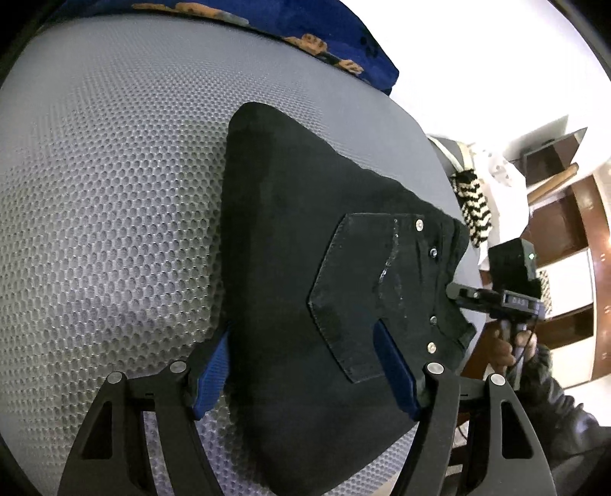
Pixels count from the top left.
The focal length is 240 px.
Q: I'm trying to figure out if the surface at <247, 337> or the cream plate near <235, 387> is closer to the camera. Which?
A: I'd need a view that shows the cream plate, and this one doesn't.
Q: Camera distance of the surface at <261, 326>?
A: Around 0.121 meters.
